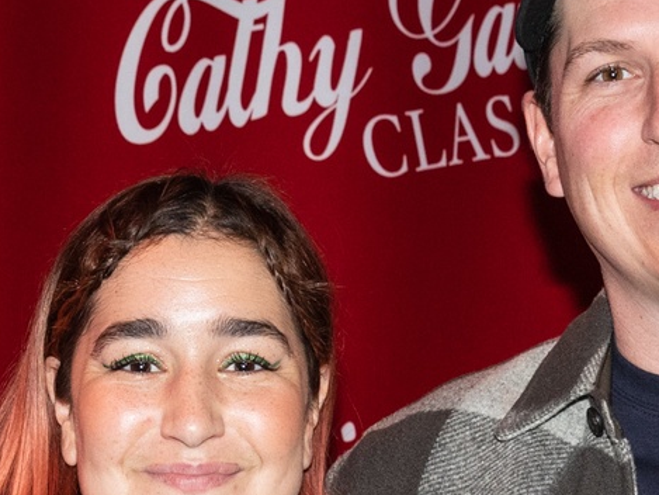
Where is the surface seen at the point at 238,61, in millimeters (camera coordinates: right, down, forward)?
(-162, -333, 3069)

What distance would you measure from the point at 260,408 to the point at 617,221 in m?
0.57

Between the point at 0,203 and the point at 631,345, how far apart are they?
1.13 metres

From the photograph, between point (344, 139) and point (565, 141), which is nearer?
point (565, 141)

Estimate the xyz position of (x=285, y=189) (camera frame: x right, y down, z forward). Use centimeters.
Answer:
(-8, -11, 311)

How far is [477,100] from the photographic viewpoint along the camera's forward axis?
3.27 metres

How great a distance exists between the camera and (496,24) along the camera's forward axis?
326 cm

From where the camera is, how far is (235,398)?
2026 millimetres

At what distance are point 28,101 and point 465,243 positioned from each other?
860mm

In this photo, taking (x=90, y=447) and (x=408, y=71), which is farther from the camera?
(x=408, y=71)

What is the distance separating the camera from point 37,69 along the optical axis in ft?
9.64

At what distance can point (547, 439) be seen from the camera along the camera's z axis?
235 centimetres

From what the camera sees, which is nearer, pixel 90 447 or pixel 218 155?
pixel 90 447

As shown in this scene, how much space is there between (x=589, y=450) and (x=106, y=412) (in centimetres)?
68

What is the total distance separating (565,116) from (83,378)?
75 cm

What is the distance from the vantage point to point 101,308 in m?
2.09

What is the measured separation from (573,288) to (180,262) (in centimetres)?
140

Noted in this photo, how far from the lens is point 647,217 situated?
87.6 inches

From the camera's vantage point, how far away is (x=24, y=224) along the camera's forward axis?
115 inches

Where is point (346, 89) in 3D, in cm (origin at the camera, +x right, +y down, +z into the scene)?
(3, -29, 315)

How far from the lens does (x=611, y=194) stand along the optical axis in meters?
2.26
